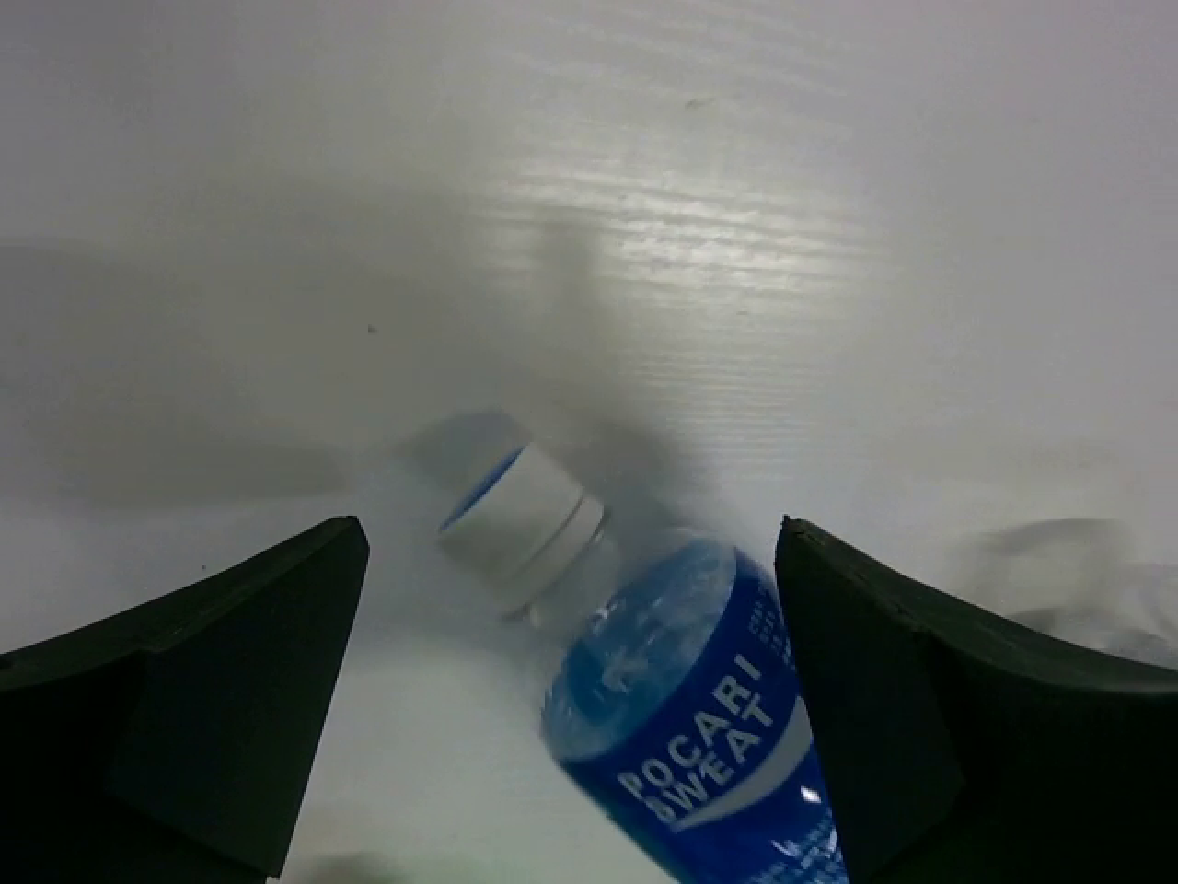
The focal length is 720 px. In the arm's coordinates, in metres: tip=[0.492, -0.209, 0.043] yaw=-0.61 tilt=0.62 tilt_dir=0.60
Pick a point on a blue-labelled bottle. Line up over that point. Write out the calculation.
Blue-labelled bottle: pixel (672, 713)
Spot straight below the gripper: (544, 496)
Error right in the picture ≈ 0.015 m
Error up in the picture ≈ -0.026 m
Picture right, in the arm's axes = (cos(yaw), sin(yaw)) = (cos(-0.61), sin(-0.61)) = (0.820, -0.573)
Picture up, in the arm's axes = (-sin(yaw), cos(yaw)) = (0.573, 0.820)
Move = error right * picture right + error up * picture up = 0.015 * (0.820, -0.573) + (-0.026) * (0.573, 0.820) = (-0.003, -0.030) m
Target = tip + move = (0.492, -0.209) + (-0.003, -0.030) = (0.489, -0.239) m
Distance to move = sqrt((-0.003)^2 + (-0.030)^2) = 0.030 m
Lined up to begin with (within 0.02 m)? 0.030 >= 0.02, so no
